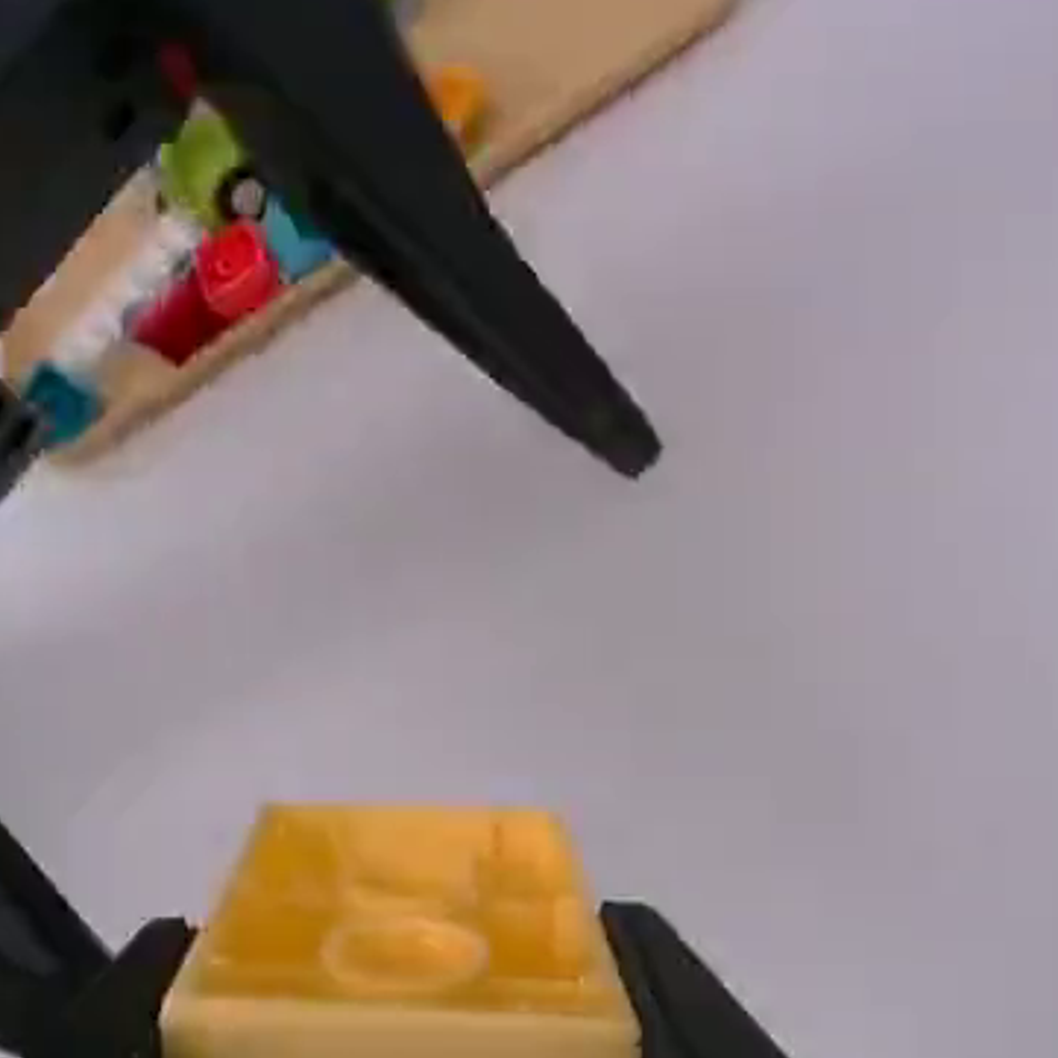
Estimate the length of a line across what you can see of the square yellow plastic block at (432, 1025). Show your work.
True span ≈ 3.1 cm
Edges: (162, 1025), (634, 1025)
Span in the image = 634 - 162 = 472 px
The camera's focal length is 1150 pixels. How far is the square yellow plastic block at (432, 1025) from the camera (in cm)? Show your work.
Depth = focal length × true span / span in the image = 1150 × 3.1 / 472 = 7.6 cm
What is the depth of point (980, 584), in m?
0.32
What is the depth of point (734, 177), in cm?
42.1
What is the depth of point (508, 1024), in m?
0.07
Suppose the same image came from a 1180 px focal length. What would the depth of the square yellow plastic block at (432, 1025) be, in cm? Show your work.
Depth = focal length × true span / span in the image = 1180 × 3.1 / 472 = 7.8 cm
